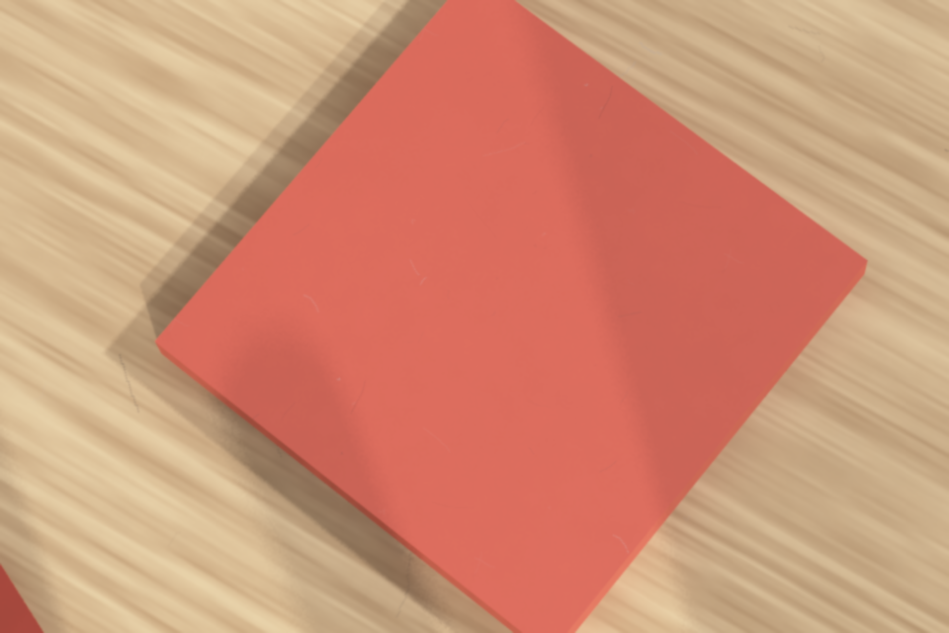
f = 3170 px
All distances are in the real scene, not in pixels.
Euclidean pixel [632, 383]–pixel [18, 144]:
5.6 inches
range to pixel [534, 587]:
24.7 inches
sensor-to-pixel [523, 149] distance:
25.7 inches
real distance pixel [833, 108] to pixel [4, 199]:
6.9 inches
